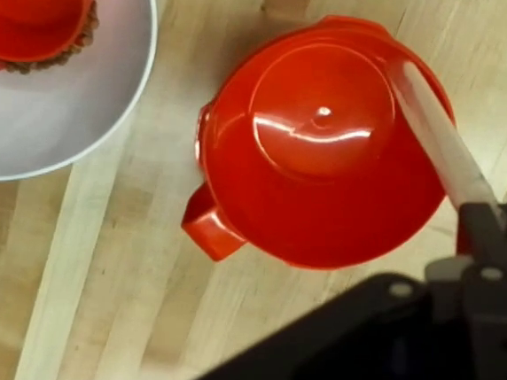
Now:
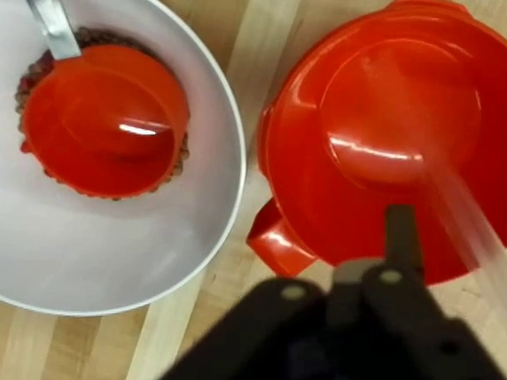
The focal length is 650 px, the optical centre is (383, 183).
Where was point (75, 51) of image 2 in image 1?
out of view
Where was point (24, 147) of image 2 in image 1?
out of view
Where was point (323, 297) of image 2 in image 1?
on the gripper
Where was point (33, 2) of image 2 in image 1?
out of view
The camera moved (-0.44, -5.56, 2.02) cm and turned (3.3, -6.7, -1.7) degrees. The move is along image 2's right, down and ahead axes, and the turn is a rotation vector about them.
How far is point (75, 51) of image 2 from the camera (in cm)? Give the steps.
In image 1: out of view, so can't triangulate
Depth by eye ≈ 29.8 cm
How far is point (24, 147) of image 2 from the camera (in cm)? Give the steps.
In image 1: out of view, so can't triangulate
Depth by eye ≈ 36.1 cm
